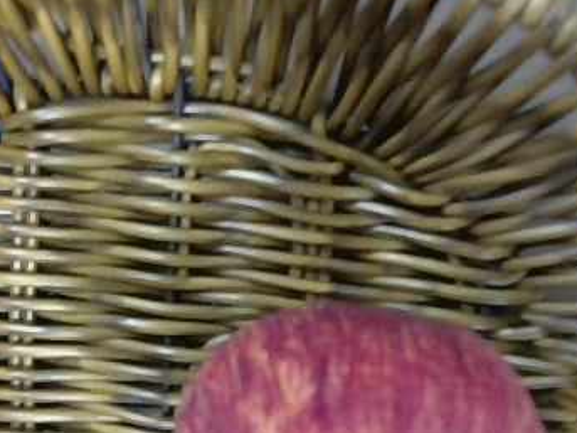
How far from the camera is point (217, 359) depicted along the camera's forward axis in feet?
0.39

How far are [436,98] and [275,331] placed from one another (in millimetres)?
56

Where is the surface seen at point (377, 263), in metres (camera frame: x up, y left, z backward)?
(-0.010, -0.018, -0.161)

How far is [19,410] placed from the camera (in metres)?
0.17

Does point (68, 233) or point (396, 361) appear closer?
point (396, 361)

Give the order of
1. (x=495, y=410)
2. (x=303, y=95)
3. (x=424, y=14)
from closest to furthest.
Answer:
(x=495, y=410)
(x=424, y=14)
(x=303, y=95)

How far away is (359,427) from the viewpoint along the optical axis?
0.10 meters

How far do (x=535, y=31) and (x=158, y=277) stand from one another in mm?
87

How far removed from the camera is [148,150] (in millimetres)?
155

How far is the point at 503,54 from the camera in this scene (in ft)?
0.44

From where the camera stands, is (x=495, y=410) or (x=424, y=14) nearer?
(x=495, y=410)

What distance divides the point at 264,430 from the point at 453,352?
0.03m

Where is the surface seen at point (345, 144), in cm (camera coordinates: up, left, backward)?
(1.5, -1.2, -15.8)

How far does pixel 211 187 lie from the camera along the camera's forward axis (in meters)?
0.16

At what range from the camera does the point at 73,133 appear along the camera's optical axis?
15.5cm

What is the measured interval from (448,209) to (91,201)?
7.3 centimetres

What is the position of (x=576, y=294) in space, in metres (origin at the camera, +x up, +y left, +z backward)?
(-0.015, -0.057, -0.156)

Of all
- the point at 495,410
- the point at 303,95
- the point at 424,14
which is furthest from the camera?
the point at 303,95

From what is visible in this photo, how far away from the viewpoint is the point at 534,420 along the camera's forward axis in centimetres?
11.1

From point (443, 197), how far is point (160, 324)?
64 mm

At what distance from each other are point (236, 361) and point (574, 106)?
6.9 cm

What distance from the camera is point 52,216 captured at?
159 mm
